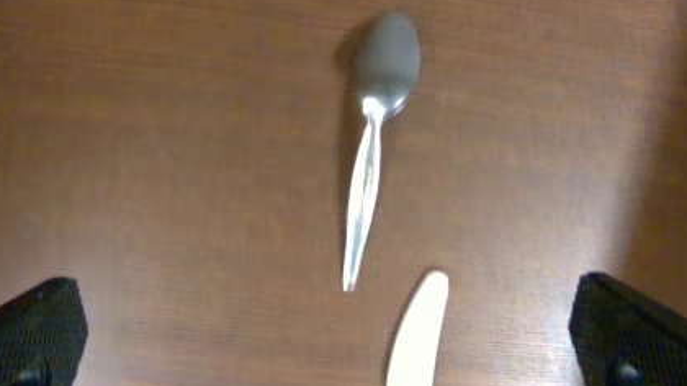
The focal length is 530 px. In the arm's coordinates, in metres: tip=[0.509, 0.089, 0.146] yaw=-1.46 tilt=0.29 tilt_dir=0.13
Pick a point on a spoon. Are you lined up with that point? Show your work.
Spoon: at (390, 51)
Spot straight below the gripper: (332, 132)
Offset right in the image ≈ 0.025 m
Offset up in the image ≈ 0.038 m
Image right, in the arm's axes = (cos(yaw), sin(yaw)) = (cos(-1.46), sin(-1.46)) = (0.111, -0.994)
Image up, in the arm's axes = (-sin(yaw), cos(yaw)) = (0.994, 0.111)
Move = offset right * image right + offset up * image up = 0.025 * (0.111, -0.994) + 0.038 * (0.994, 0.111) = (0.041, -0.021) m
Target = tip + move = (0.509, 0.089) + (0.041, -0.021) = (0.550, 0.068) m
Distance to move = sqrt(0.041^2 + (-0.021)^2) = 0.046 m
Lined up (within 0.02 m)? 0.046 >= 0.02, so no
